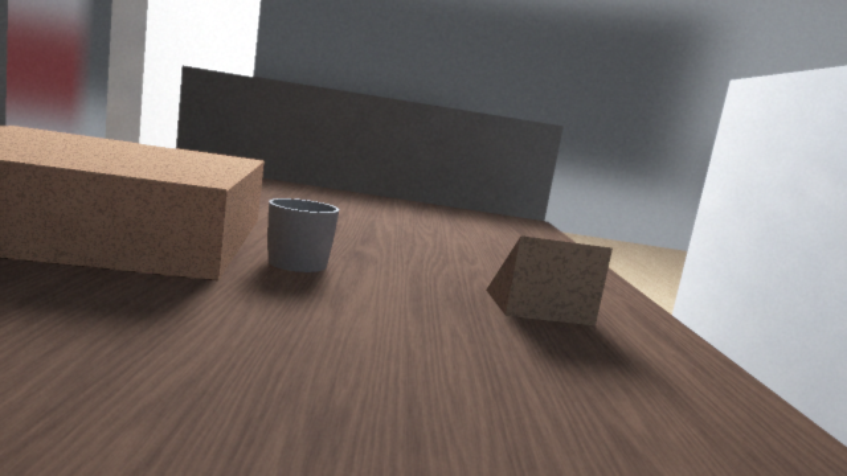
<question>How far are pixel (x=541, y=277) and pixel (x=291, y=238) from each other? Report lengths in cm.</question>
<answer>17</answer>
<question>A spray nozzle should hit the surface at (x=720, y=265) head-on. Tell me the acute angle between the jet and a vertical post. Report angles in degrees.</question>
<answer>90</answer>
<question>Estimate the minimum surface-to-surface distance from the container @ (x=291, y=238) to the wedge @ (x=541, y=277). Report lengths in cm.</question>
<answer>12</answer>
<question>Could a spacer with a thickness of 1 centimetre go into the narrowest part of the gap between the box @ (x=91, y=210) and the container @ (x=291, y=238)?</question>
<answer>Yes</answer>
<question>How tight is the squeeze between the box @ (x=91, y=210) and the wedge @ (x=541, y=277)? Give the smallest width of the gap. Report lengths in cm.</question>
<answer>18</answer>
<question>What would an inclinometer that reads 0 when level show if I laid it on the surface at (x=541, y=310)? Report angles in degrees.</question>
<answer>90</answer>
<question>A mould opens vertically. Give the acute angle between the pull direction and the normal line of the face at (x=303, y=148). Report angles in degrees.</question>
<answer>90</answer>
